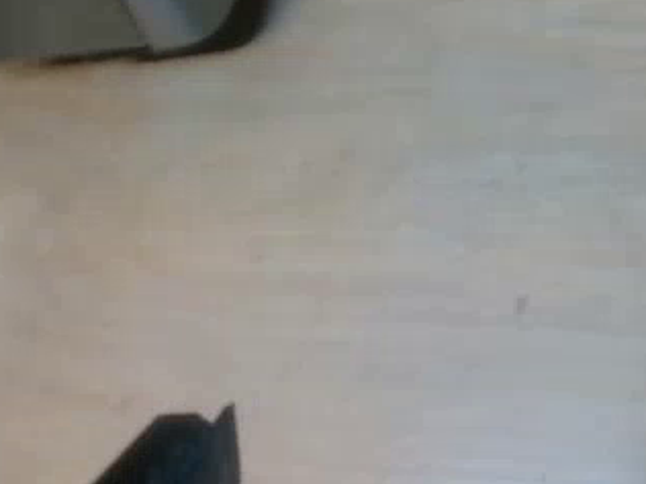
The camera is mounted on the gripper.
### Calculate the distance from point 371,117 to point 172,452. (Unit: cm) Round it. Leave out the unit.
25

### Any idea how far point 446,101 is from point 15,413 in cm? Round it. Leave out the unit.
15

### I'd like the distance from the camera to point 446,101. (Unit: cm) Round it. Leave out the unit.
34

